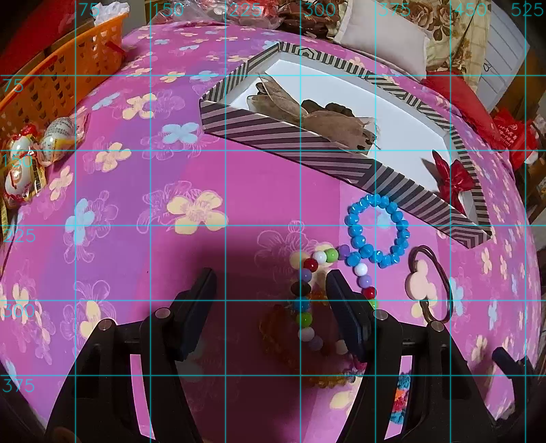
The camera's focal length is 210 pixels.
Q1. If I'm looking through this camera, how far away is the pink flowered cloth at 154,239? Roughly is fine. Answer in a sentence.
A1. The photo places the pink flowered cloth at 154,239 at a depth of 13 cm.

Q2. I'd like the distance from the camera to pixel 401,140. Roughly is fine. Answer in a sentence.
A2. Measured from the camera, pixel 401,140 is 22 cm away.

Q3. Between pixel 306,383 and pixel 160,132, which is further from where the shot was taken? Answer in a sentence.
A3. For pixel 160,132 versus pixel 306,383, the deeper object is pixel 160,132.

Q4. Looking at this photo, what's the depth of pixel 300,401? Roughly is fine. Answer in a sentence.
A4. The camera sees pixel 300,401 at a depth of 10 cm.

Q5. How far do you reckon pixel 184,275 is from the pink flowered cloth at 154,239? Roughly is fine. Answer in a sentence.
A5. A straight line from pixel 184,275 to the pink flowered cloth at 154,239 would be 3 cm long.

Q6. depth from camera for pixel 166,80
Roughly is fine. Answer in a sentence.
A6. Judging by eye, pixel 166,80 is 22 cm from the camera.

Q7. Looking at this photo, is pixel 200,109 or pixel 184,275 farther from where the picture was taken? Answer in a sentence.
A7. Comparing pixel 200,109 with pixel 184,275, the object at greater depth is pixel 200,109.

